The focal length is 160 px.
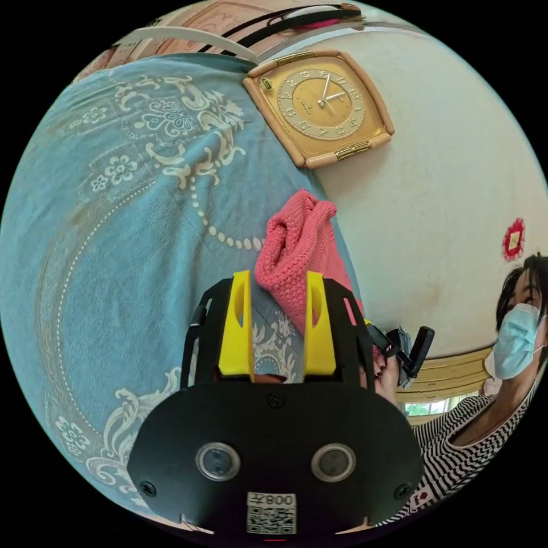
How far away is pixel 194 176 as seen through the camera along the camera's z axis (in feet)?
0.560

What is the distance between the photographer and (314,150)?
39.5 centimetres

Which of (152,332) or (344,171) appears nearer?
(152,332)

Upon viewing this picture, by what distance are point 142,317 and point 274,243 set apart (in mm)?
212

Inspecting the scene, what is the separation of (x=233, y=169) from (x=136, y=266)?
21.5 cm

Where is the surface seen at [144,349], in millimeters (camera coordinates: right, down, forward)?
(-124, 67, 111)

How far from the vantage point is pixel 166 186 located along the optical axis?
5.48 inches

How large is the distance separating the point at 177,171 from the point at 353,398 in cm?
25.3

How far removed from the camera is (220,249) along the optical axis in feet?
0.656

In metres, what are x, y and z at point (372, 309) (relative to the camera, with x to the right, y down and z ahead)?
(0.704, 0.222, 1.031)

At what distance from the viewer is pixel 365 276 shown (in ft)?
2.813

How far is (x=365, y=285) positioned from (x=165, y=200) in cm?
103.2

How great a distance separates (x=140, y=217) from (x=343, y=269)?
24.00 inches

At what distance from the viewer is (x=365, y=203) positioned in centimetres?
57.9

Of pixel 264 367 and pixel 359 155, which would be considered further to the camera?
pixel 359 155

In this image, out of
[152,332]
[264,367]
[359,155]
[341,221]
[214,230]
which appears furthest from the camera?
[341,221]

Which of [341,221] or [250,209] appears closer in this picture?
[250,209]

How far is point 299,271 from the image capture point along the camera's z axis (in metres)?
0.215

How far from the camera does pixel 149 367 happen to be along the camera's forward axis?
110 mm

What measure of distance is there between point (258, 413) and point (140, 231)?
17.6 cm

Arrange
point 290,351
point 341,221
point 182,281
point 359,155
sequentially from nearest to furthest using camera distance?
point 182,281, point 290,351, point 359,155, point 341,221

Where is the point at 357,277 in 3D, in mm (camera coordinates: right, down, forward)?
(487, -5, 881)

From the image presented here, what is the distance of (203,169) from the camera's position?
18.2 cm
